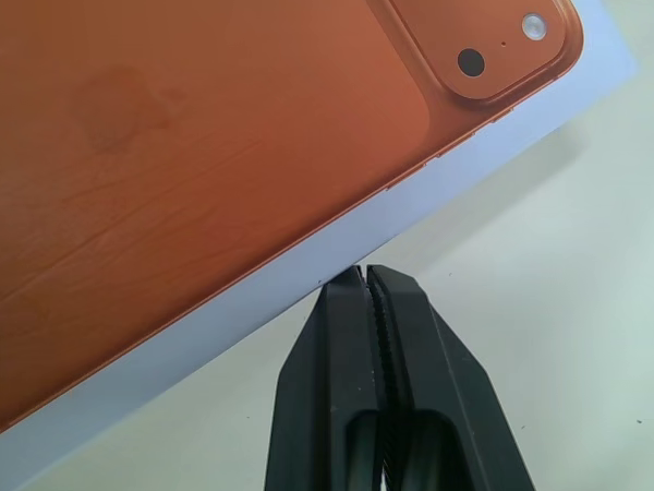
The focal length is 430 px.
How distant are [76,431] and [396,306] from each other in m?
0.063

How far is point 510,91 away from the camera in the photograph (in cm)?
10.5

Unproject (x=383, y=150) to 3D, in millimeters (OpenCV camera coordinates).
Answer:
(13, -23, 102)

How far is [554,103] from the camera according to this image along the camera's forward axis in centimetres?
10.3

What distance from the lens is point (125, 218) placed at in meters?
0.092

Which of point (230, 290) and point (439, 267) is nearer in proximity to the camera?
point (230, 290)

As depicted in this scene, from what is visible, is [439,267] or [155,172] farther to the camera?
[439,267]

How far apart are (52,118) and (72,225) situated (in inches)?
0.91

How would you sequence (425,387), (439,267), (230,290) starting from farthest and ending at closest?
(439,267), (230,290), (425,387)

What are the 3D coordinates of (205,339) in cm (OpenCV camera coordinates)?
(-2.4, 1.8, 8.3)

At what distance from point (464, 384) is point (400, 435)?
0.040ft

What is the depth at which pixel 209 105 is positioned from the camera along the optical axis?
0.096 m

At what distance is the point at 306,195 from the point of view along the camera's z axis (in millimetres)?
99

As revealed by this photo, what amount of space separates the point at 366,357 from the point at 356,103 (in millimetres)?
62

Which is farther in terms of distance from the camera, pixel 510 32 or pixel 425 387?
pixel 510 32

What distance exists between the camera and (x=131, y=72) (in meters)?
0.093

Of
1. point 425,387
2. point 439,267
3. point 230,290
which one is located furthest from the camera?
point 439,267

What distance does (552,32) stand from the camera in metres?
0.104

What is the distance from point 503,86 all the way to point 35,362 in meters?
0.122

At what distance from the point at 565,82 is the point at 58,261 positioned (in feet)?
0.399

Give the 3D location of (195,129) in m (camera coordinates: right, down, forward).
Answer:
(-0.029, -0.026, 0.096)

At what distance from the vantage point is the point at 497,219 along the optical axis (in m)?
0.144

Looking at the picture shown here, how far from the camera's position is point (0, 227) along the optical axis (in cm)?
8.7
